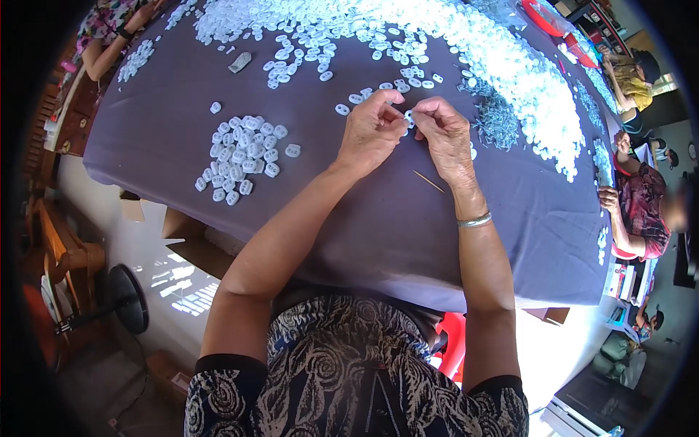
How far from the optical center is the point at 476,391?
19.4 cm

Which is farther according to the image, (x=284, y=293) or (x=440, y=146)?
(x=284, y=293)

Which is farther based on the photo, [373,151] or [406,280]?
[406,280]

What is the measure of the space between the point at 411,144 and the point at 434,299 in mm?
273

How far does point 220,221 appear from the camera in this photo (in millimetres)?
307

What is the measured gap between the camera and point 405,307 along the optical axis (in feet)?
1.357

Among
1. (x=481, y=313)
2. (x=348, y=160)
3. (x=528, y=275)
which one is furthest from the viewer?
(x=528, y=275)

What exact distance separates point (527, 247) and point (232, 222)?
0.526 metres

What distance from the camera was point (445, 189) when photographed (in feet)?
1.080

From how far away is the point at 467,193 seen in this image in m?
0.275

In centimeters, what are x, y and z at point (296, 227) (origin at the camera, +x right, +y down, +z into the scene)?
(-7.5, 0.5, 25.6)

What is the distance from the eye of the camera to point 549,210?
0.356m

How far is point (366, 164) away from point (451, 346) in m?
0.391

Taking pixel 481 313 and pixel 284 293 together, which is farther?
pixel 284 293

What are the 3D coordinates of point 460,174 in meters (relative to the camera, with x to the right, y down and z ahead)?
(0.128, -0.063, 0.265)

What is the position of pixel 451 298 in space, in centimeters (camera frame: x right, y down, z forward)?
(16.3, 13.7, 36.8)

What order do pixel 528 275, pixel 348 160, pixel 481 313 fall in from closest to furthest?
pixel 348 160 < pixel 481 313 < pixel 528 275

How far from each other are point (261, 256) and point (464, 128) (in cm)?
30.1

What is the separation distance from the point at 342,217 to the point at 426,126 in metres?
0.167

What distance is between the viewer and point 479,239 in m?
0.281

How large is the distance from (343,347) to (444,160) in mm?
272

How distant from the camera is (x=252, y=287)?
246mm

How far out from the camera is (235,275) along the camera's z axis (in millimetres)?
246
